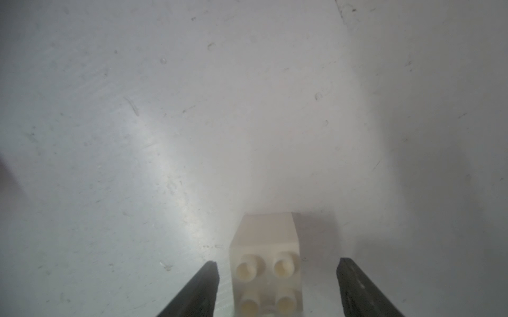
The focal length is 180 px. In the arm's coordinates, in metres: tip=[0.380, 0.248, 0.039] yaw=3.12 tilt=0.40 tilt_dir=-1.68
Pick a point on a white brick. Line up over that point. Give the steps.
White brick: pixel (266, 268)
Going straight down, the gripper lands at: (267, 264)
Gap right in the image ≈ -0.002 m
Gap up in the image ≈ 0.008 m, after correcting for the viewing angle (in raw pixels, the point is below the landing spot)
Image right, in the arm's axes = (cos(yaw), sin(yaw)) = (cos(3.12), sin(3.12)) = (-1.000, 0.022)
Image up, in the arm's axes = (-sin(yaw), cos(yaw)) = (-0.022, -1.000)
Move = gap right × image right + gap up × image up = -0.002 × (-1.000, 0.022) + 0.008 × (-0.022, -1.000) = (0.002, -0.008) m
Target = tip + move = (0.380, 0.248) + (0.002, -0.008) = (0.382, 0.240) m
Distance to move = √(0.002² + (-0.008)²) = 0.008 m
Lined up already (within 0.02 m)? 0.008 < 0.02, so yes
